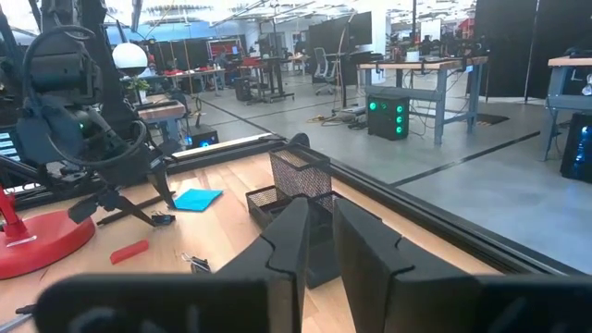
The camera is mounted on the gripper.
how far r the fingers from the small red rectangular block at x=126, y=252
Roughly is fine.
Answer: Approx. 0.41 meters
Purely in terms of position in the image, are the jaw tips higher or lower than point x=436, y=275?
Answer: Higher
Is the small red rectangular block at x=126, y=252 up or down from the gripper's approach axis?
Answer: Down
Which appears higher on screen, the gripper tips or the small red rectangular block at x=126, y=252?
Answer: The gripper tips
